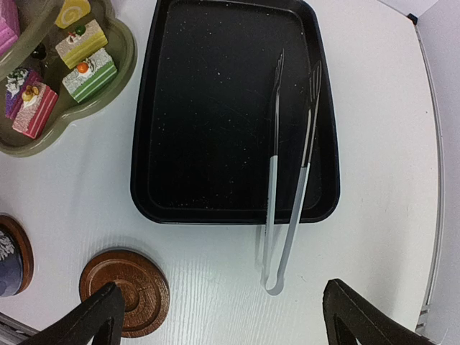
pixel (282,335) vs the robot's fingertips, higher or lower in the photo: lower
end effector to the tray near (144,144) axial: 0.193 m
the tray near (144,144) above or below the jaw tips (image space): above
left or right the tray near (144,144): left
